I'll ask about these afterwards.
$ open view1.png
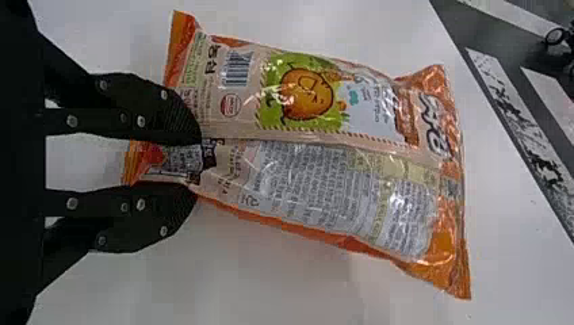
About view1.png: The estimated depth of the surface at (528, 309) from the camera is 27.3 centimetres.
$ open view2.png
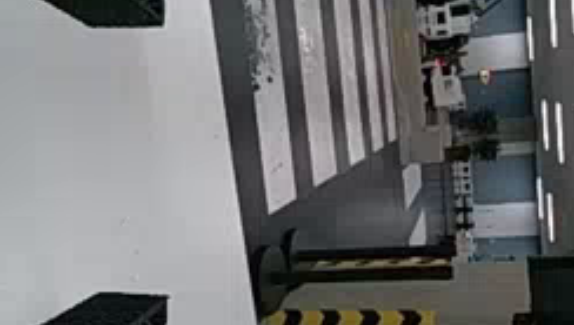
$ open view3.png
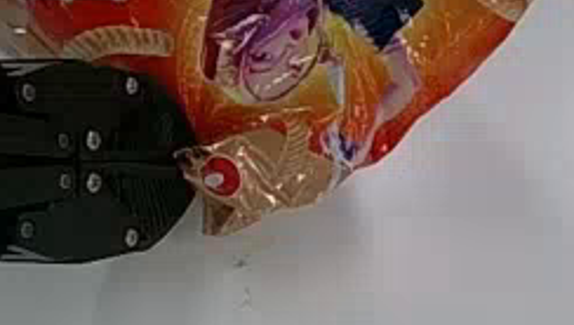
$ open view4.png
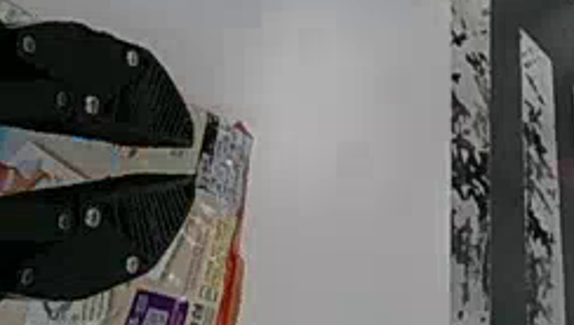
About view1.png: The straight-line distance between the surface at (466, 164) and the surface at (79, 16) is 41.9 centimetres.
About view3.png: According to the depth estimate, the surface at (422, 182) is 27.4 centimetres from the camera.
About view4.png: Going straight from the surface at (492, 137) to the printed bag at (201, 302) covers 216.6 centimetres.
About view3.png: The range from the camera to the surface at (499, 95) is 32.9 centimetres.
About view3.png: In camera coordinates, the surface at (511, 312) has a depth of 24.3 centimetres.
